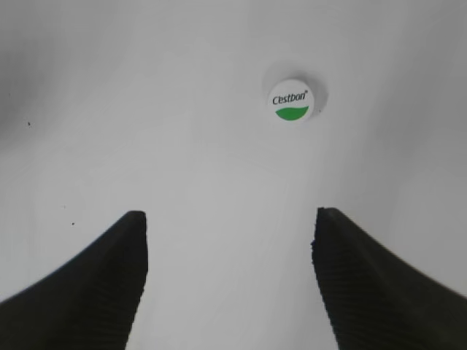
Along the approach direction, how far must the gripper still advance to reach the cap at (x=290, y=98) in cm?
11.7cm
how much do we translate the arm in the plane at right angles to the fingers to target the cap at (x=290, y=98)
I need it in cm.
3.9cm to the right and 1.7cm up
